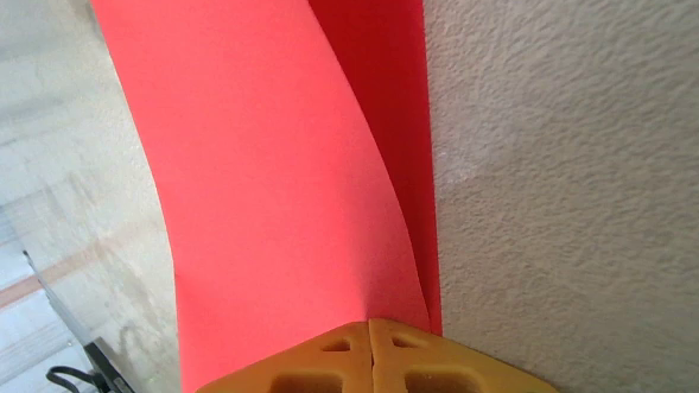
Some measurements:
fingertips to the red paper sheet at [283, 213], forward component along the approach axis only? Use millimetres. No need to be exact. 14 mm
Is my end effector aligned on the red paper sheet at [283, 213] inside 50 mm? yep
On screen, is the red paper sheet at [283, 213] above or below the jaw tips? above
